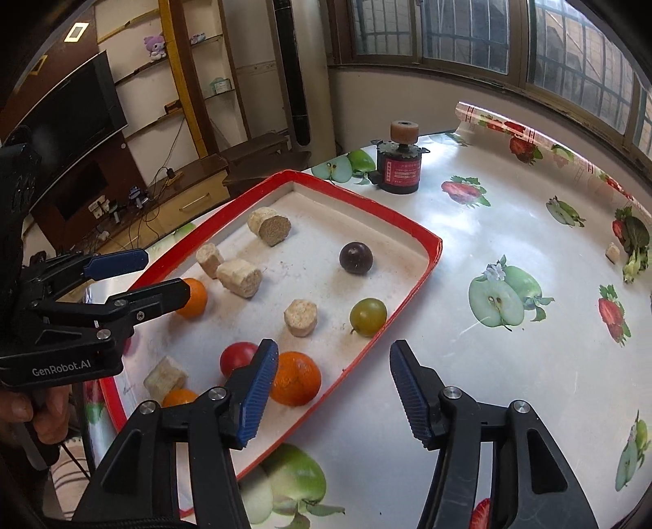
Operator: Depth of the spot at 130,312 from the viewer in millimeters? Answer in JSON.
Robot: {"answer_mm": 96}
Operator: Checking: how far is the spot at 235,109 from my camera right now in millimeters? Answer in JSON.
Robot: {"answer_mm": 1516}
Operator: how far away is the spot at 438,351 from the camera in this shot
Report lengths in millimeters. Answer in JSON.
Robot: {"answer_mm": 172}
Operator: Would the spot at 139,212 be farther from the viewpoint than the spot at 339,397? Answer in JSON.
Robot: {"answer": true}
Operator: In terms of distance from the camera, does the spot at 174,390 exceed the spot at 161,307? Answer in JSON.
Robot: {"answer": true}
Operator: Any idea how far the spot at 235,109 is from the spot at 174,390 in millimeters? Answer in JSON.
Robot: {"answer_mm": 2068}
